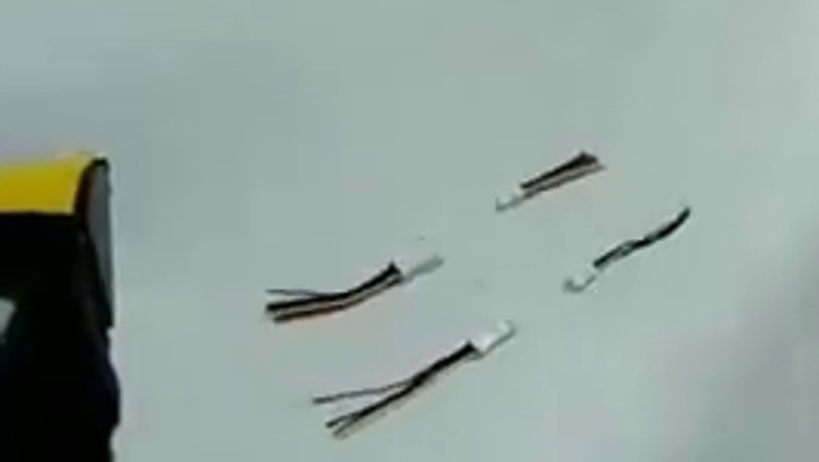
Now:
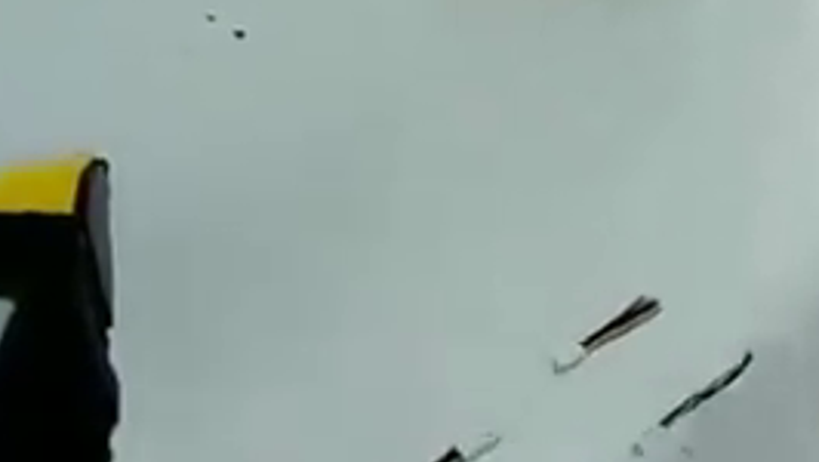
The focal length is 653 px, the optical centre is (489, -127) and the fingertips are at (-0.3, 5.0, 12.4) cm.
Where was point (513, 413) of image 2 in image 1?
[453, 239]
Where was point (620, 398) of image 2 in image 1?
[556, 238]
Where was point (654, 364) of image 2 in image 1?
[590, 212]
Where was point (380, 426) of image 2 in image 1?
[328, 243]
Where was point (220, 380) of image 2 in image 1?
[190, 207]
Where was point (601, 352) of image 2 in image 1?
[541, 196]
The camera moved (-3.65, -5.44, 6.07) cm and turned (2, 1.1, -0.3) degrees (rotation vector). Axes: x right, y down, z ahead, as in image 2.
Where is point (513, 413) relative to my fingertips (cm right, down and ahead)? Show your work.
Match in image 1: (453, 239)
Lens distortion: too large to triangulate
Depth by eye ~ 22.7 cm
Right of the camera ~ 1.1 cm
Down from the camera ~ 25.3 cm
Offset = (right, down, depth) - fingertips = (1.1, 25.3, 22.7) - (-0.3, 5.0, 12.4) = (1.4, 20.3, 10.3) cm
Between the fingers? no
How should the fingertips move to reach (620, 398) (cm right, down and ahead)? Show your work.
Match in image 1: (556, 238)
Lens distortion: too large to triangulate
Depth by eye ~ 23.8 cm
Right of the camera ~ 6.5 cm
Down from the camera ~ 25.8 cm
Offset = (right, down, depth) - fingertips = (6.5, 25.8, 23.8) - (-0.3, 5.0, 12.4) = (6.8, 20.8, 11.4) cm
Between the fingers? no
